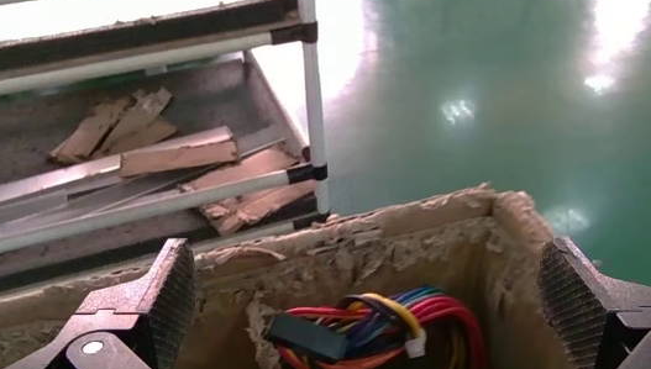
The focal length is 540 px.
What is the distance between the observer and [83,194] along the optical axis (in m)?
1.100

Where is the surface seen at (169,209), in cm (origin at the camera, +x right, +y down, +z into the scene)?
(-29.1, 4.7, 100.9)

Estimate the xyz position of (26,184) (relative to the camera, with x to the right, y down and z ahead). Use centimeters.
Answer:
(-62.2, 0.1, 112.3)

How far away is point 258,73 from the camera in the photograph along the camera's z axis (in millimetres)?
1460

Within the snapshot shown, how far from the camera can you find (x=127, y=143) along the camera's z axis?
1241mm

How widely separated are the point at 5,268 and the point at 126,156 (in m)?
0.332

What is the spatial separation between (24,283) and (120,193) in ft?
0.820

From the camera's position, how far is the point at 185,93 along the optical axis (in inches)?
56.01

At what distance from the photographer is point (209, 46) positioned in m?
0.807

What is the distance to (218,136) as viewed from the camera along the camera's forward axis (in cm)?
124.4

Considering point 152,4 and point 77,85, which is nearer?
point 152,4

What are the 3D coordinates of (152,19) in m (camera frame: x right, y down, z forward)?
(-0.242, -0.230, 0.772)

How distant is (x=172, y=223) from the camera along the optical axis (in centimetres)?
104.5

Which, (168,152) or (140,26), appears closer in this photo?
(140,26)

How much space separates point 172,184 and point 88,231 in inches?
7.73

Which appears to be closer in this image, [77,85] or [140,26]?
[140,26]

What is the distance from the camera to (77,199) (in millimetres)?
1091

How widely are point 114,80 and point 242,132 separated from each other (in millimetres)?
483

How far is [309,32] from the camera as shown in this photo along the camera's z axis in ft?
2.768

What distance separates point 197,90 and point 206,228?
1.728ft

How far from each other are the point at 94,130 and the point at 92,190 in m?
0.226
